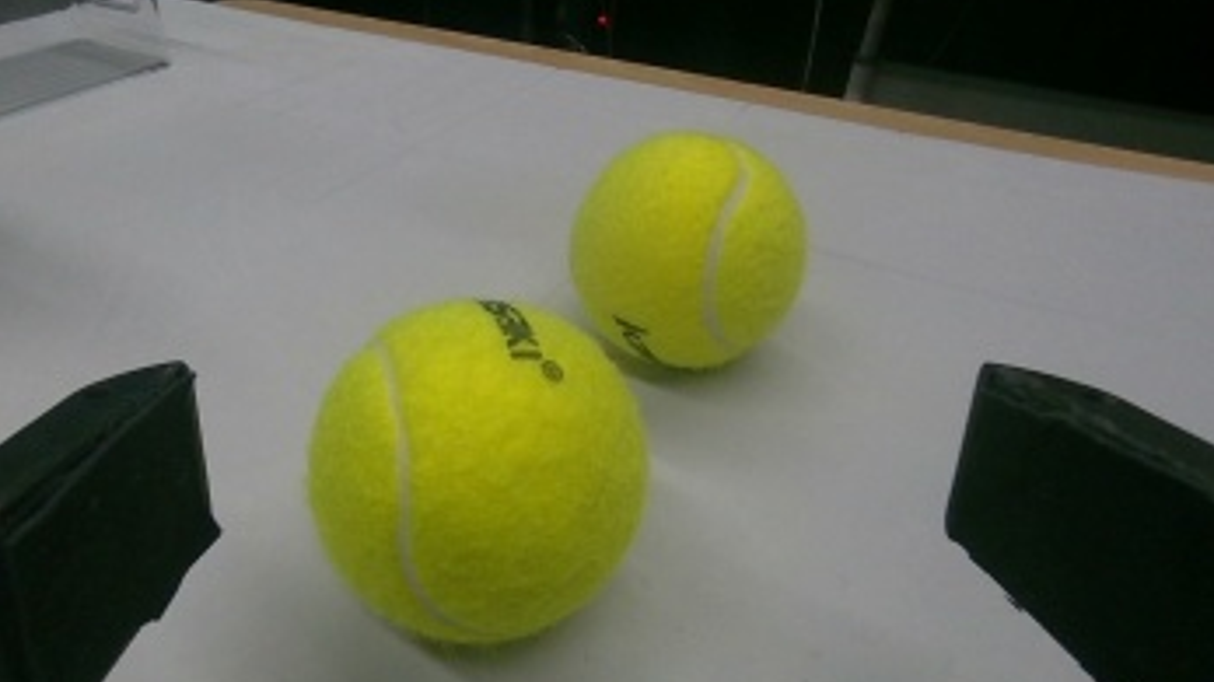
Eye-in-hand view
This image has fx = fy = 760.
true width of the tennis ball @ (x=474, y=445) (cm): 6.1
